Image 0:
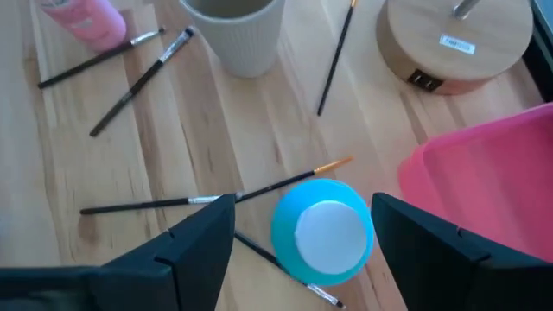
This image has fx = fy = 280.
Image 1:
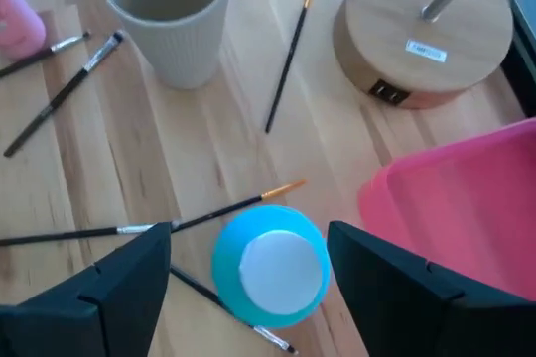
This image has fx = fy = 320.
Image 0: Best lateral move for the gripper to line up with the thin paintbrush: left.
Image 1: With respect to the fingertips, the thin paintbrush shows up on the left side of the frame.
